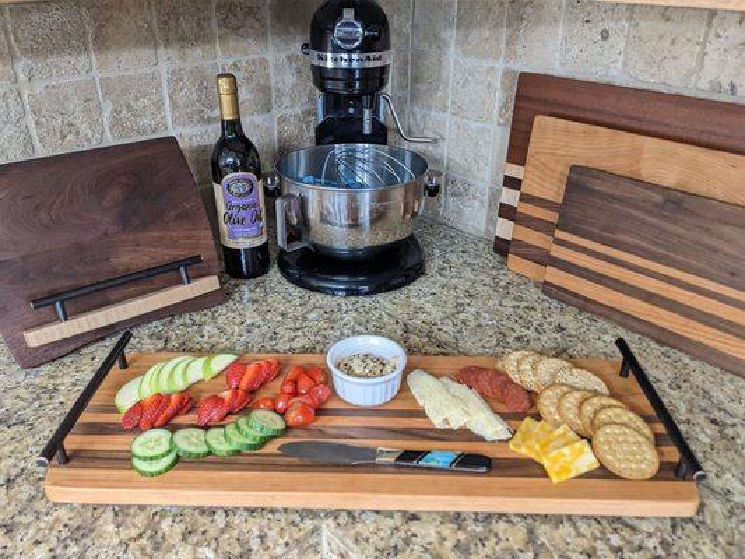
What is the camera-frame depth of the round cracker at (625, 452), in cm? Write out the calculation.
Opposite edges: (593, 434), (658, 471)
Physical span across the line of sight ≈ 7.8 cm
Apparent span = √((658 − 593)² + (471 − 434)²) = 75 px
Focal length ≈ 600 px
Distance = focal length × physical span / apparent span = 600 × 7.8 / 75 = 62.4 cm
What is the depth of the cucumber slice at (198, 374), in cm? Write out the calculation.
Opposite edges: (208, 357), (187, 387)
Physical span across the line of sight ≈ 4.8 cm
Apparent span = √((208 − 187)² + (387 − 357)²) = 37 px
Distance = focal length × physical span / apparent span = 600 × 4.8 / 37 = 77.8 cm
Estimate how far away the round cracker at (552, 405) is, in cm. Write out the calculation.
Opposite edges: (556, 383), (549, 421)
Physical span across the line of sight ≈ 4.5 cm
Apparent span = √((556 − 549)² + (421 − 383)²) = 39 px
Distance = focal length × physical span / apparent span = 600 × 4.5 / 39 = 69.2 cm
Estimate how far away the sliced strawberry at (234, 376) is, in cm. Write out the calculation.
Opposite edges: (240, 361), (227, 387)
Physical span across the line of sight ≈ 3.7 cm
Apparent span = √((240 − 227)² + (387 − 361)²) = 29 px
Distance = focal length × physical span / apparent span = 600 × 3.7 / 29 = 76.6 cm
